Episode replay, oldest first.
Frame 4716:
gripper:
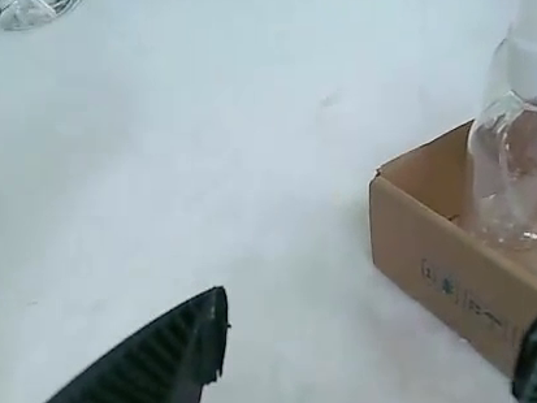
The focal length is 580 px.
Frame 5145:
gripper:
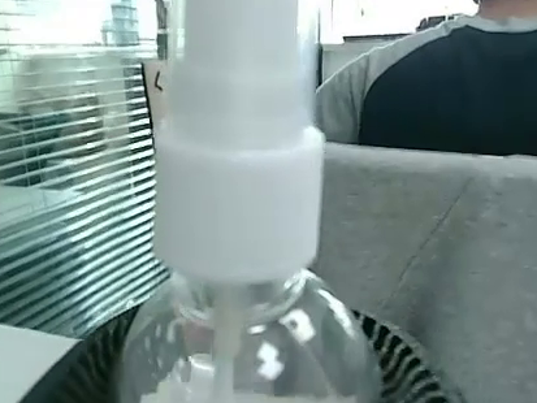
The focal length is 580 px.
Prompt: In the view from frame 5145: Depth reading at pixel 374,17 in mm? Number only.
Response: 2293

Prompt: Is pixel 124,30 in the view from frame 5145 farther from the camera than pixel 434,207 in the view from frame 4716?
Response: yes

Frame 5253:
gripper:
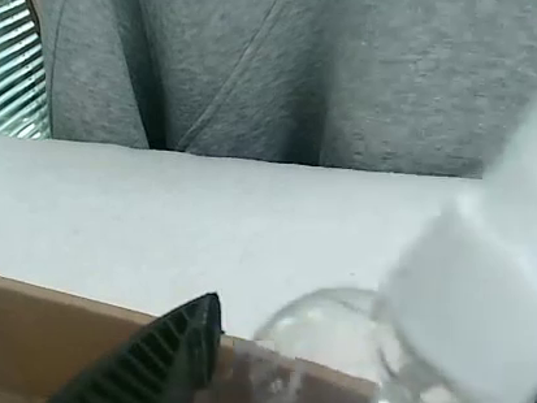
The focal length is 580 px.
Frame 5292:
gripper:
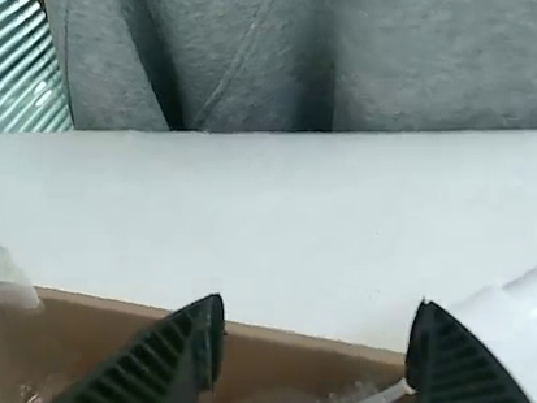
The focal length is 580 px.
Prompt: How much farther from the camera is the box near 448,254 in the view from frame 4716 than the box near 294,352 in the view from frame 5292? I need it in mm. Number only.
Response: 34

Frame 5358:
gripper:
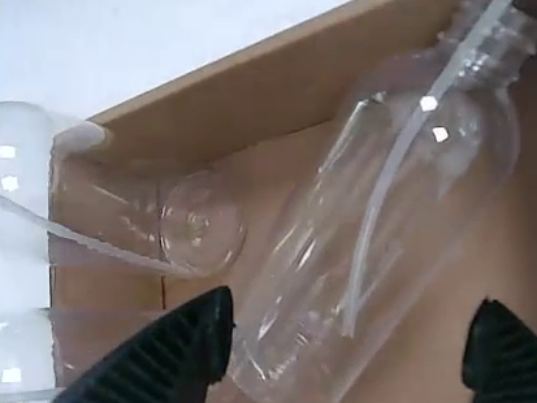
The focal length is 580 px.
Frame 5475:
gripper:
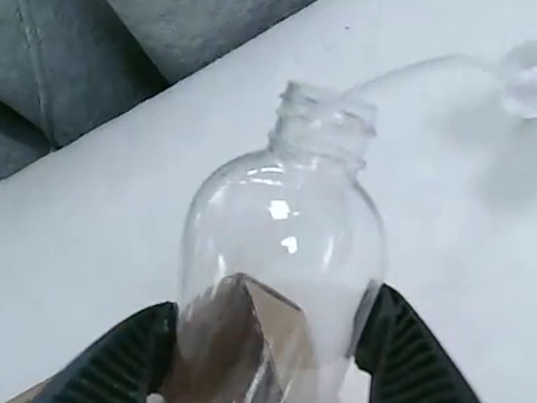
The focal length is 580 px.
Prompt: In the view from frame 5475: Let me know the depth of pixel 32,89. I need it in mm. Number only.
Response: 379

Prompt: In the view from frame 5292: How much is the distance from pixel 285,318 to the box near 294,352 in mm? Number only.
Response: 70

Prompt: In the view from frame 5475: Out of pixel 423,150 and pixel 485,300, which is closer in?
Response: pixel 485,300

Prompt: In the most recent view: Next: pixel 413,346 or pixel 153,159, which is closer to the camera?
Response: pixel 413,346

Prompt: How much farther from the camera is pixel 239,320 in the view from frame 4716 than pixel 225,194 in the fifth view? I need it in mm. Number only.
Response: 55

